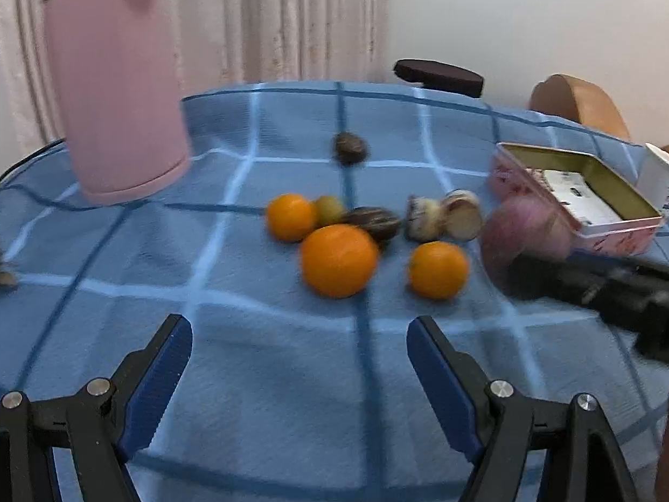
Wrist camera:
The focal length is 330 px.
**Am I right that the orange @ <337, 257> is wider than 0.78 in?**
Yes

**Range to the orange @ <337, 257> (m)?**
0.188 m

